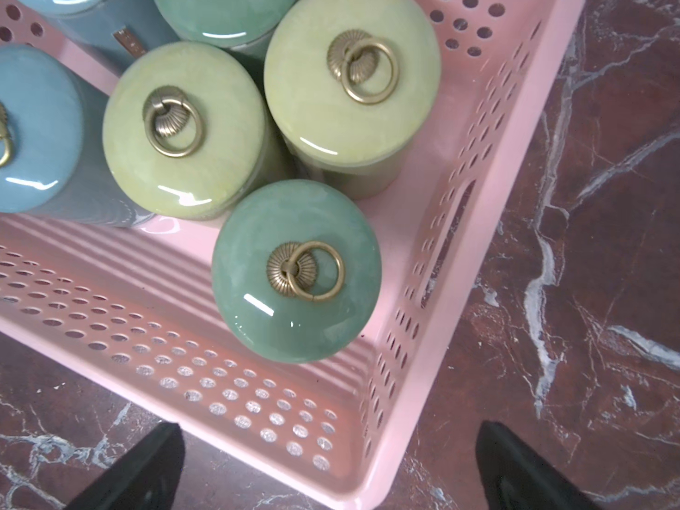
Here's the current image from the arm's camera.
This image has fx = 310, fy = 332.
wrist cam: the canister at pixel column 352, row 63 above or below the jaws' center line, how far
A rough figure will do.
Up 10 cm.
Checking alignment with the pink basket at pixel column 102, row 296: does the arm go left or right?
Left.
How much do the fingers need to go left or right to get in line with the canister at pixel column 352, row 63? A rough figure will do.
Right 1 cm.
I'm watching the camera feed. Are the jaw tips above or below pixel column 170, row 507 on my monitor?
Above.
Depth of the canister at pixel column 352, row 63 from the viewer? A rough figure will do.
~13 cm.
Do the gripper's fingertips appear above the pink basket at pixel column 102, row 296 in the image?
No.
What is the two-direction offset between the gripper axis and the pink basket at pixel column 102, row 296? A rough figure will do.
Left 16 cm / down 3 cm.
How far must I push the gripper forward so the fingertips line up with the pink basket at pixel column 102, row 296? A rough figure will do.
~13 cm.
